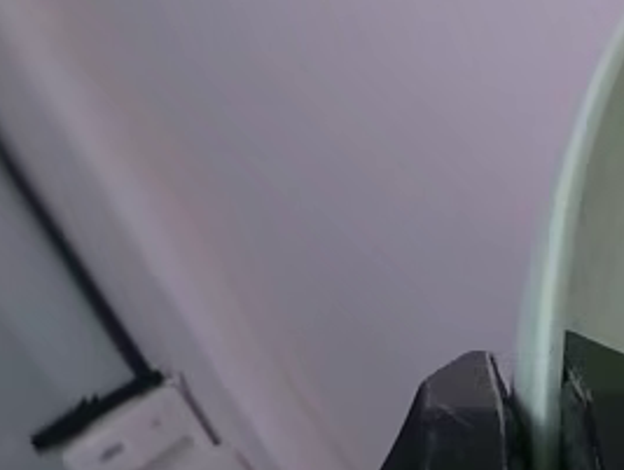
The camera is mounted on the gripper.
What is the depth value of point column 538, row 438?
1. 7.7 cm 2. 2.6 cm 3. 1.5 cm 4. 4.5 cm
1
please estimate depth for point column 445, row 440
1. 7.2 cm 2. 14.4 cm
1
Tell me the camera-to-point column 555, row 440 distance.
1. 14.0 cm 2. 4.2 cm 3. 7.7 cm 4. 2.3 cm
3
